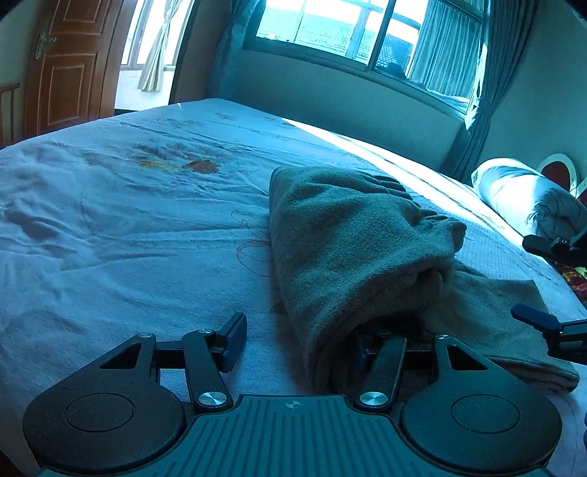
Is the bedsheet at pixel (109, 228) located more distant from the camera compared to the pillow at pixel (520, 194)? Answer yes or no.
no
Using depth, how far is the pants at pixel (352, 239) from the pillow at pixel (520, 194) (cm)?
My estimate is 103.5 cm.
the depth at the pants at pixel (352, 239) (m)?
That's 0.153 m.
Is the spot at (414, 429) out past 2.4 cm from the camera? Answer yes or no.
yes
